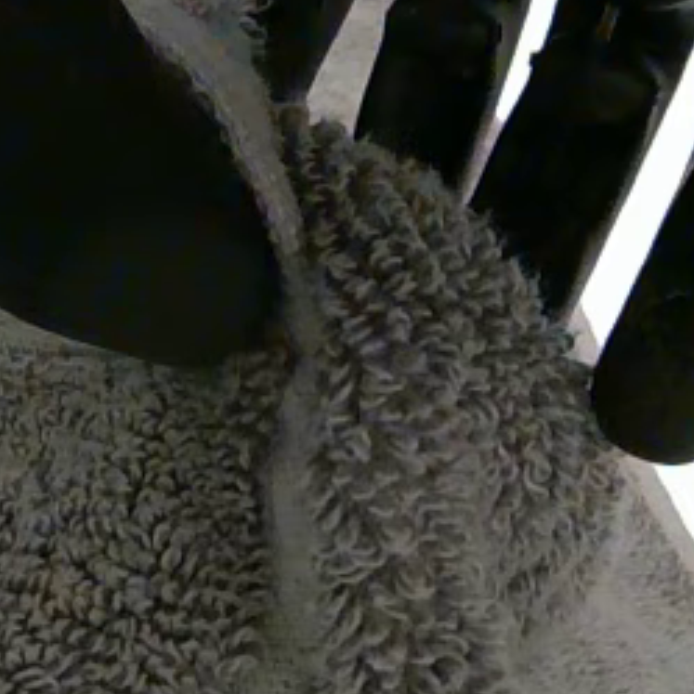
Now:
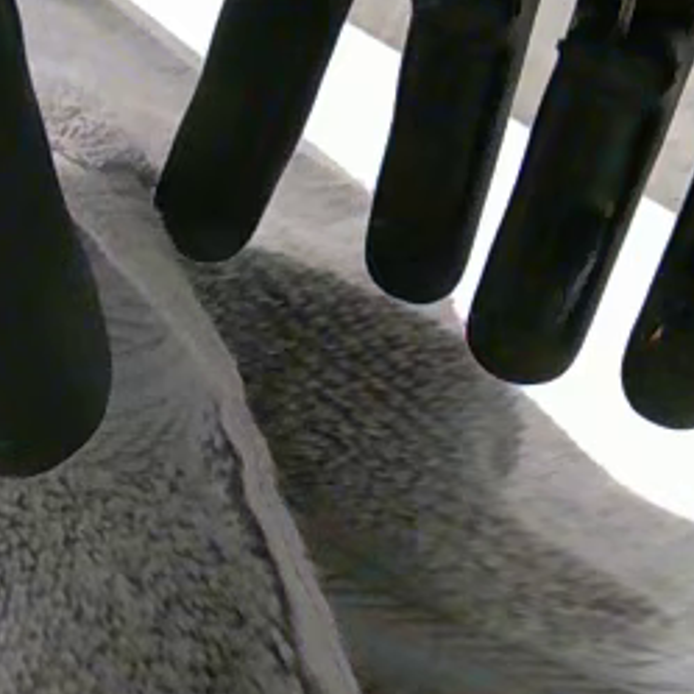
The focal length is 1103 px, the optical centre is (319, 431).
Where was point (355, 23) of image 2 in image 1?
out of view
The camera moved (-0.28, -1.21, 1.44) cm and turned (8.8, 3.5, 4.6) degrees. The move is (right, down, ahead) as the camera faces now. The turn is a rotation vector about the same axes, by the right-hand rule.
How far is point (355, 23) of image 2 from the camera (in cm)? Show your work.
Match in image 1: out of view, so can't triangulate
Depth by eye ~ 70.3 cm
